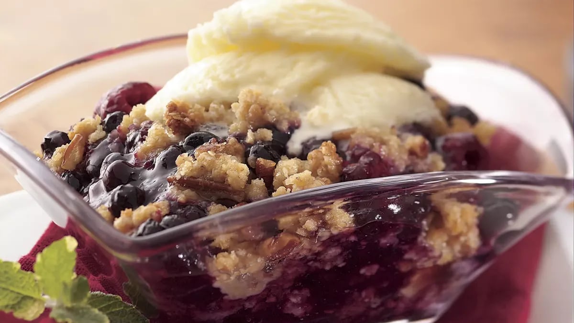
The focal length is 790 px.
**0.91 inches of clearance, enough for the mint leaf located at (56, 266)?**
yep

**How long is the pecan piece located at (207, 188) at its longest point, in inches? Roughly is fine. Say it as you would aloud.**
one inch

